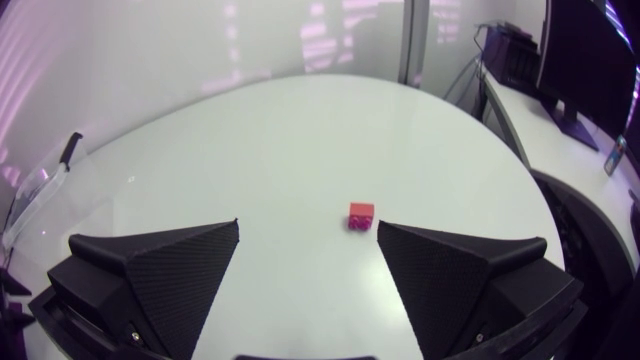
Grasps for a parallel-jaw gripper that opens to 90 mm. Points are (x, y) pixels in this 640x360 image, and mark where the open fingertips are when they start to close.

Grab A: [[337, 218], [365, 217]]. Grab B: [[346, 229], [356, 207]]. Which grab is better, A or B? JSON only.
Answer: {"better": "B", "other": "finger_hits_object"}

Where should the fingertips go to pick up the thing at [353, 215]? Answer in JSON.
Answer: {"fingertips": [[353, 200], [368, 241]]}

